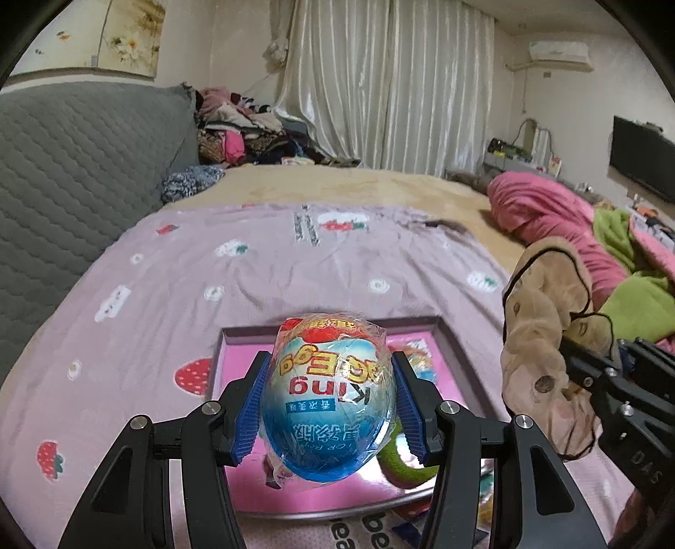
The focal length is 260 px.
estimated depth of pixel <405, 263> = 0.495 metres
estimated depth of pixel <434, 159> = 2.387 metres
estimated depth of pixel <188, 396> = 0.252 metres
